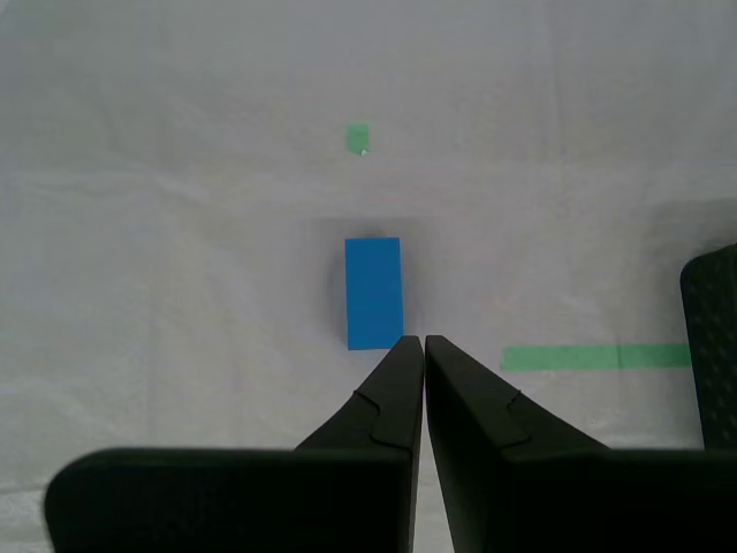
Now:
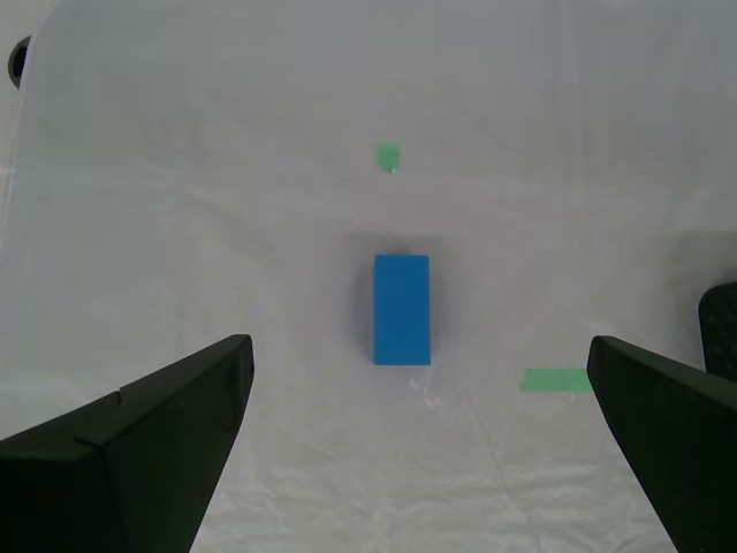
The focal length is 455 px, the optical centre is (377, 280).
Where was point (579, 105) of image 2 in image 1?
[552, 77]
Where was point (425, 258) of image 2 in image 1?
[395, 240]
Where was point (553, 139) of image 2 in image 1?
[526, 113]
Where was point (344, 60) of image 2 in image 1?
[310, 42]
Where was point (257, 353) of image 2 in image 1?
[231, 342]
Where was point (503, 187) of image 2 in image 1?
[476, 164]
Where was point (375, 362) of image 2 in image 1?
[349, 346]
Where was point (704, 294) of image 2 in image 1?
[685, 265]
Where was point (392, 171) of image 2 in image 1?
[362, 152]
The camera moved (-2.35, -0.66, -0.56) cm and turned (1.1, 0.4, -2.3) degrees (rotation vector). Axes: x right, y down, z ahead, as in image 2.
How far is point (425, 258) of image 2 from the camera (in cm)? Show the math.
Match in image 1: (395, 240)
Lens distortion: small
Without the rotation = (395, 240) rotated by (-1.1, -0.4, 2.3) degrees = (393, 249)
Shift in x = 393 - 425 = -32 px
Pixels from centre = 393 - 377 = 16 px
Depth = (focal length * move right - pixels from centre * move ahead) / shift = (455 * (-2.35) - 16 * (-0.56)) / (-32) = (-1069.25 - (-8.96)) / (-32) = -1060.29 / (-32) = 33.1 cm
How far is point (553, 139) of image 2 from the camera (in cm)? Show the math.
Match in image 1: (526, 113)
Lens distortion: small
Without the rotation = (526, 113) rotated by (-1.1, -0.4, 2.3) degrees = (528, 129)
Shift in x = 528 - 553 = -25 px
Pixels from centre = 528 - 377 = 151 px
Depth = (focal length * move right - pixels from centre * move ahead) / shift = (455 * (-2.35) - 151 * (-0.56)) / (-25) = (-1069.25 - (-84.56)) / (-25) = -984.69 / (-25) = 39.4 cm
